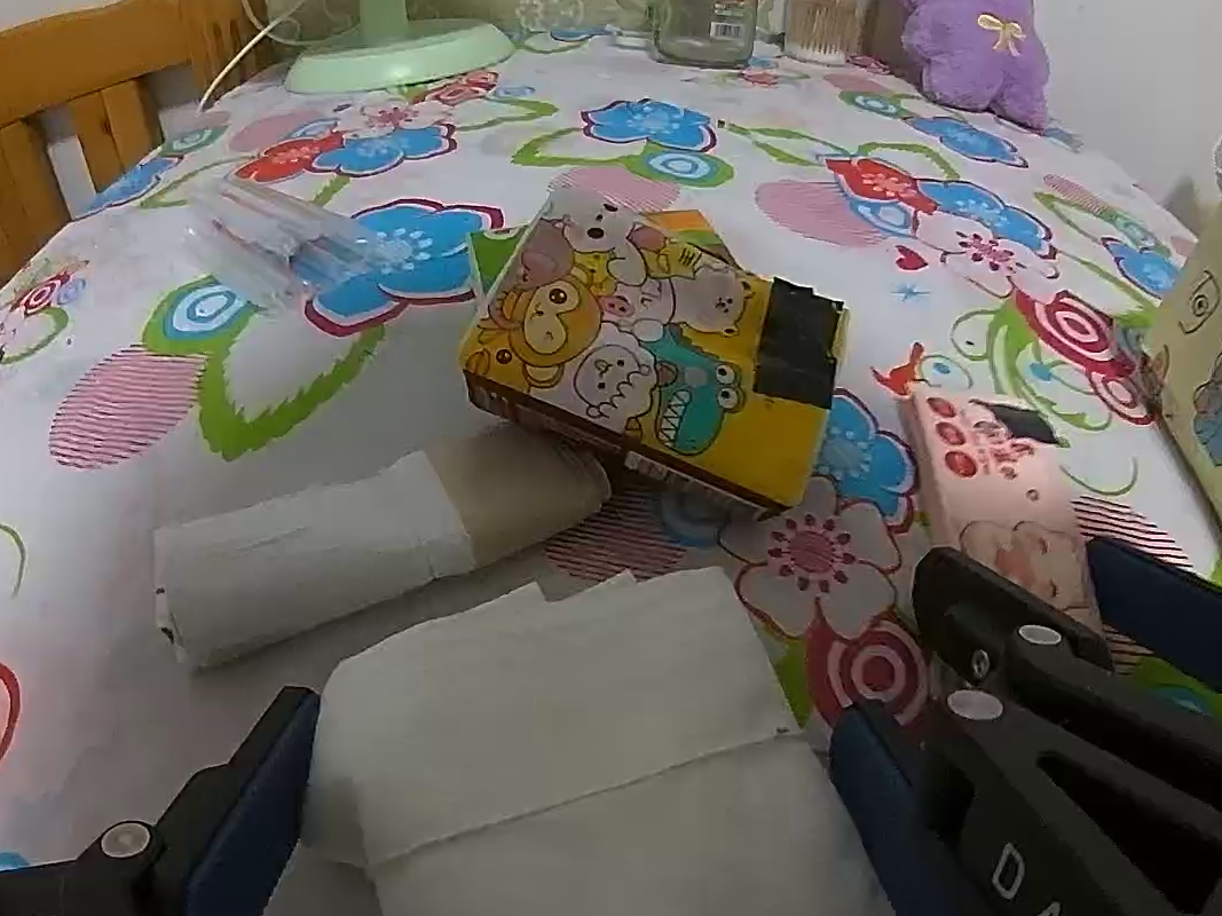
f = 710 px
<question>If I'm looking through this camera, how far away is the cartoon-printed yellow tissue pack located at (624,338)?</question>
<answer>~0.138 metres</answer>
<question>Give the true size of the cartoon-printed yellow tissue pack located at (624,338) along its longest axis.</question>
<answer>~0.074 metres</answer>
